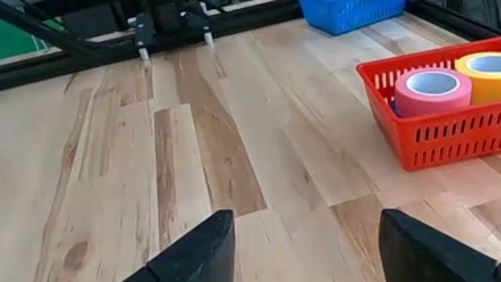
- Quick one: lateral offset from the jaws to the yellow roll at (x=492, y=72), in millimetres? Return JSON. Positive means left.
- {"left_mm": -178}
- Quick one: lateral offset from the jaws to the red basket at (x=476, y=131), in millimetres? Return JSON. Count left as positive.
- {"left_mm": -149}
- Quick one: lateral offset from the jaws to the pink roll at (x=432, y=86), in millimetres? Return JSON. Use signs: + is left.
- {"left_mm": -125}
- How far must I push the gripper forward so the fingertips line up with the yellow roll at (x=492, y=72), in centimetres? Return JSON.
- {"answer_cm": 27.0}
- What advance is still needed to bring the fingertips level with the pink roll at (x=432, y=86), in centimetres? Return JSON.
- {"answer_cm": 25.9}
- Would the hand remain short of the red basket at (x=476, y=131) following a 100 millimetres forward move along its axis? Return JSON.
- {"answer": true}
